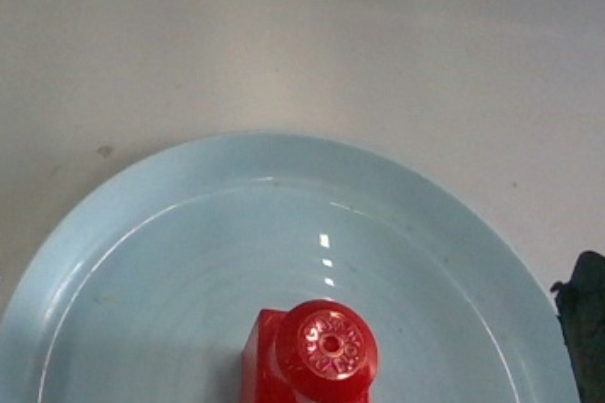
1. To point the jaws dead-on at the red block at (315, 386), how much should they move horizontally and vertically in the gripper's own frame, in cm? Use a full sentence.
The gripper should go 1.4 cm to the right and 6.9 cm down.
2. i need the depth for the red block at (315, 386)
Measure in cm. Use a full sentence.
The picture puts the red block at (315, 386) at a depth of 16.3 cm.
